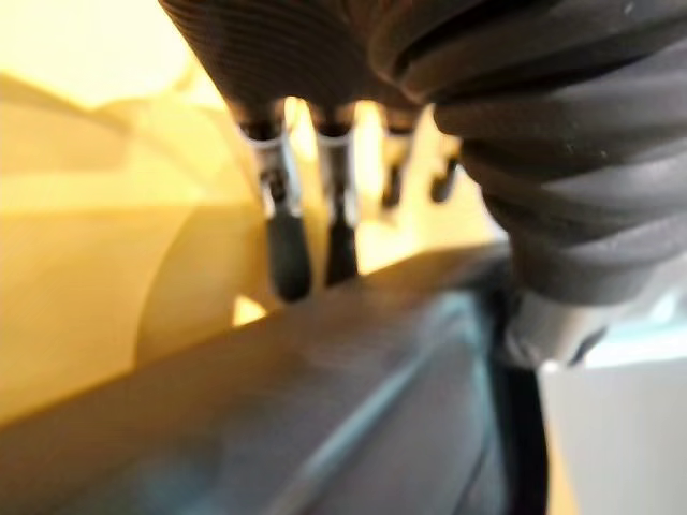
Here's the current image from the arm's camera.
the depth at the spot at pixel (x=364, y=422), in mm?
=> 61
How far away does the spot at pixel (x=284, y=450) sit from the point where this was shot, in mm?
=> 50
What's the camera's distance to the spot at pixel (x=379, y=67), in mm?
=> 56
Which has the larger distance to the camera, the spot at pixel (x=260, y=47) or the spot at pixel (x=127, y=250)?
=> spot at pixel (x=127, y=250)
How much greater is the camera distance to the spot at pixel (x=97, y=307) than to the spot at pixel (x=446, y=335), in mm?
=> 42
Taking depth into account, what's the distance between the spot at pixel (x=127, y=250) and the spot at pixel (x=260, y=47), in mm?
=> 106
